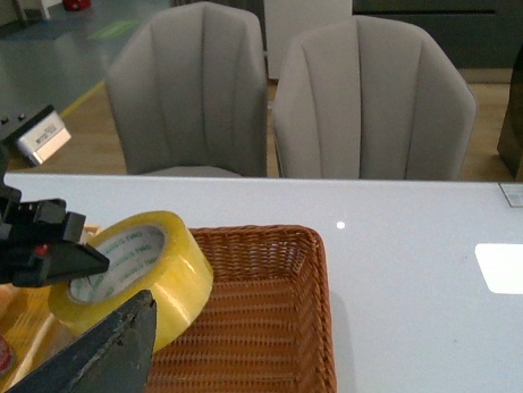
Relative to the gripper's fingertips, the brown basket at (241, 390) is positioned seven centimetres to the left, thirty-one centimetres down and twenty-one centimetres forward.
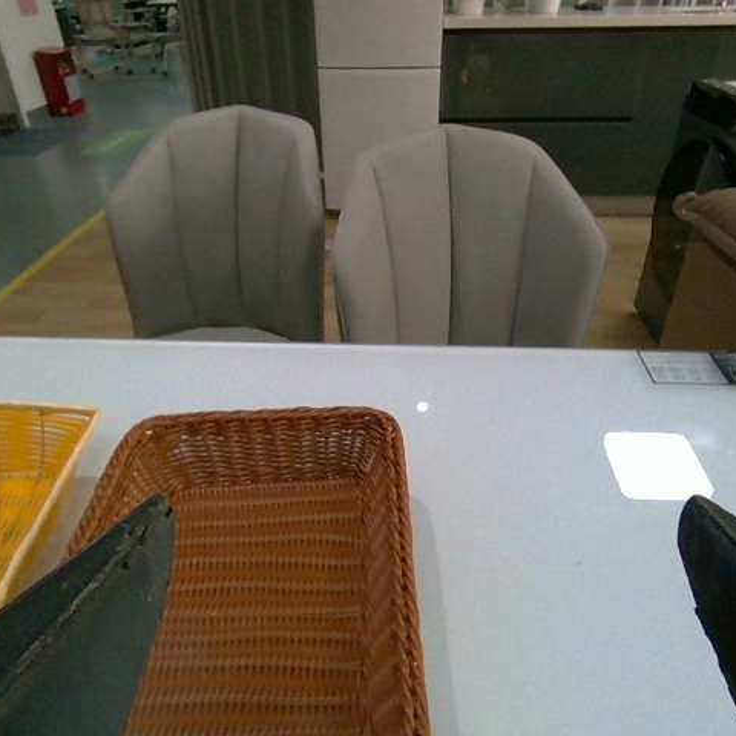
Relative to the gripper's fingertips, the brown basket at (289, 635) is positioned seven centimetres to the left, thirty-one centimetres down and twenty-one centimetres forward.
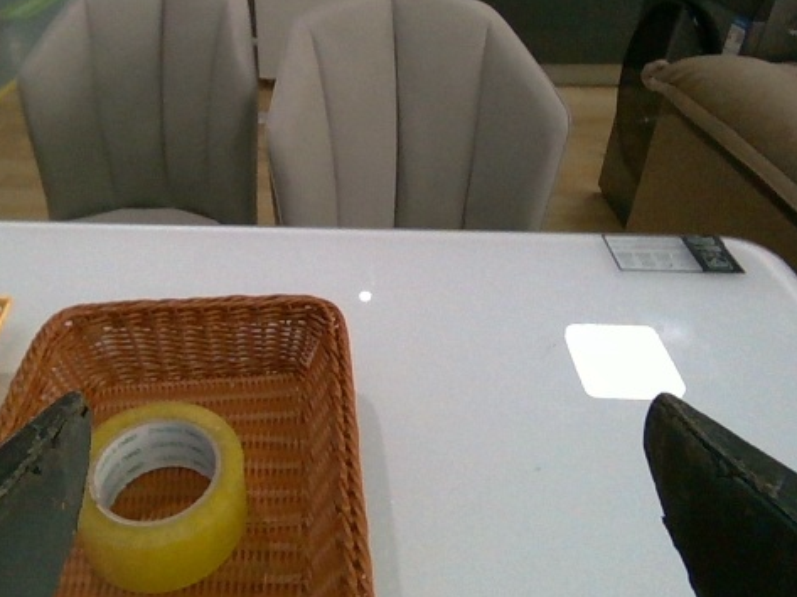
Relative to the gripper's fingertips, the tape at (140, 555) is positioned eleven centimetres to the left, twenty-seven centimetres down and seventeen centimetres forward.
